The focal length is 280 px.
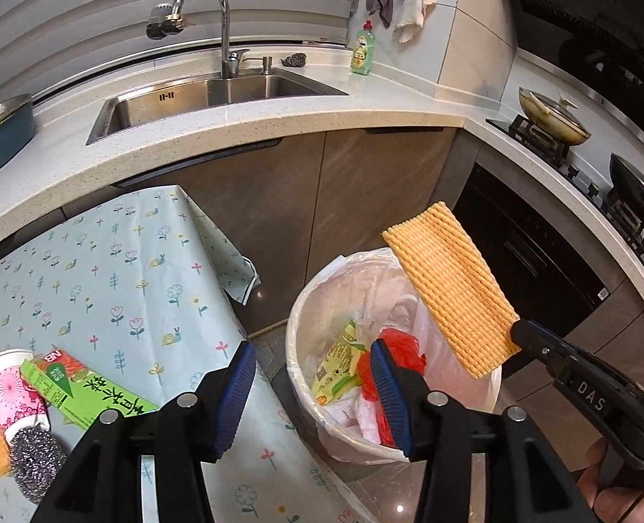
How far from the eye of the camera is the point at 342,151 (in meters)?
0.574

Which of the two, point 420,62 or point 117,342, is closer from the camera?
point 117,342

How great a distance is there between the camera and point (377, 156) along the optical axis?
0.645m

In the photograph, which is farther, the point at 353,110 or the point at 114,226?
the point at 353,110

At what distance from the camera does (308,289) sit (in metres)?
0.296

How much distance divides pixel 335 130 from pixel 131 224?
16.18 inches

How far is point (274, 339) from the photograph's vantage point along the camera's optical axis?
943 mm

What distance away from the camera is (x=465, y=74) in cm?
75.0

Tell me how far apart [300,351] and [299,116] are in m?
0.382

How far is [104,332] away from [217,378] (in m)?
0.209

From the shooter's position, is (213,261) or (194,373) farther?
(213,261)

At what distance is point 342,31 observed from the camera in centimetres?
88.4

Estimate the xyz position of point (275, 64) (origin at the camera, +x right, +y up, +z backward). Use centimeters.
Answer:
(-15.6, 69.9, -80.5)

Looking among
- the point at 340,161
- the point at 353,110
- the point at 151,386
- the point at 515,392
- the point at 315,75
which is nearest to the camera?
the point at 151,386

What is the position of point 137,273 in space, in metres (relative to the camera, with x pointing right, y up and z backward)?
(-0.198, -0.011, -0.256)

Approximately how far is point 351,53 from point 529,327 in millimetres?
1208

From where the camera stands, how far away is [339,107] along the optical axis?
494 mm

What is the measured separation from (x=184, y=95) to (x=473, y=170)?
921mm

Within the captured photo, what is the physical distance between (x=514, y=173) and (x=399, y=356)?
2.216 ft

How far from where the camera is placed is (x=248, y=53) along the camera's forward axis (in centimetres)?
71.5

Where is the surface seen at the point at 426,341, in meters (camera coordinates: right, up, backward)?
(0.159, -0.120, -0.393)

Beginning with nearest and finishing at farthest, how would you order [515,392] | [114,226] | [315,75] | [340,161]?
[114,226], [340,161], [315,75], [515,392]

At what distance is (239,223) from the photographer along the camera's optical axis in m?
0.558
